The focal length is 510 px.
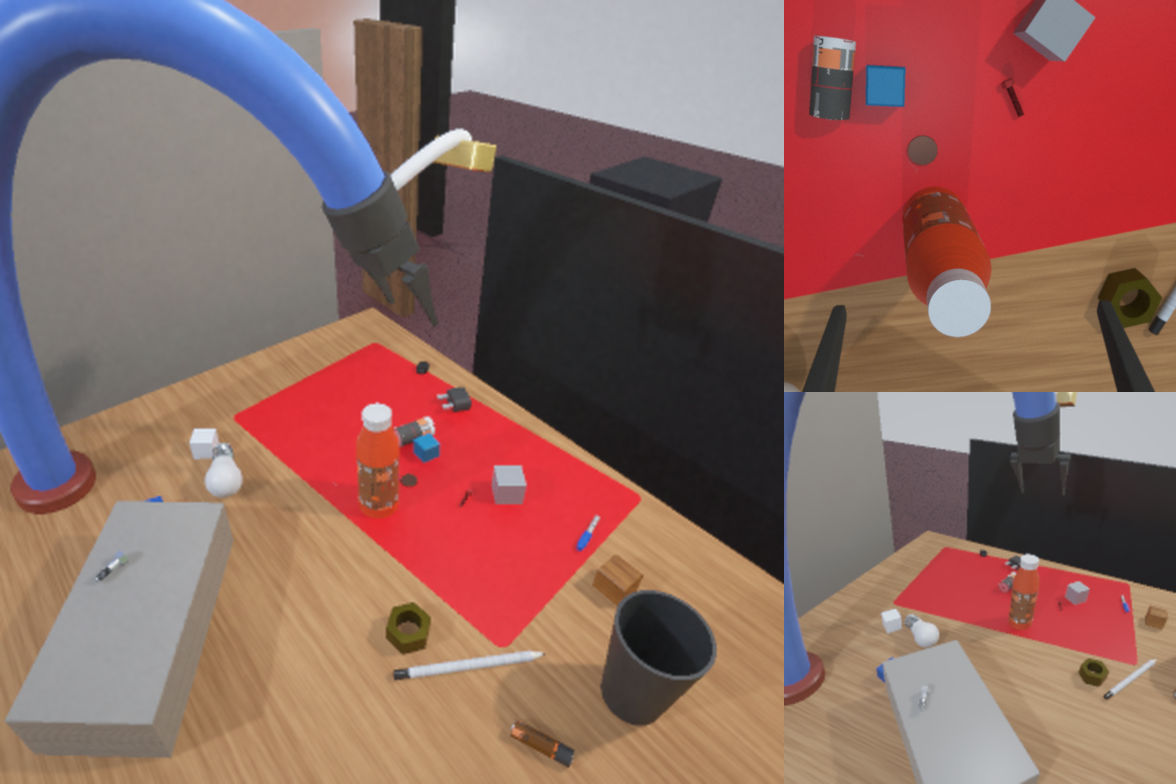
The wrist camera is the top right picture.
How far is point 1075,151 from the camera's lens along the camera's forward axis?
15.08 inches

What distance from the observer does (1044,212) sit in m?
0.392

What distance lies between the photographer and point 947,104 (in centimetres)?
35.7

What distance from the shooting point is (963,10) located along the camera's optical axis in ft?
1.124

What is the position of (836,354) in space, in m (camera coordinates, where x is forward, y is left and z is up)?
(0.124, 0.035, -0.039)

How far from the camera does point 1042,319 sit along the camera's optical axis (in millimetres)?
417

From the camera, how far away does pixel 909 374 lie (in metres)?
0.410

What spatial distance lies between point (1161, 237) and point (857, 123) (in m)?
0.251

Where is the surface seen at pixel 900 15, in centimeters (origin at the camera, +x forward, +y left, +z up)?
(33.7, 5.2, 11.9)

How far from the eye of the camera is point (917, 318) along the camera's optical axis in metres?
0.398

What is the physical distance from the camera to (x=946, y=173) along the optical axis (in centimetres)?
37.1

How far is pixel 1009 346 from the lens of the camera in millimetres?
419

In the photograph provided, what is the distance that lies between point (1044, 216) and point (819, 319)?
188mm

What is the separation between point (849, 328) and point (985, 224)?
132 mm

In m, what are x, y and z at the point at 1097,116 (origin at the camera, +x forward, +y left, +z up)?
(0.379, -0.086, 0.057)
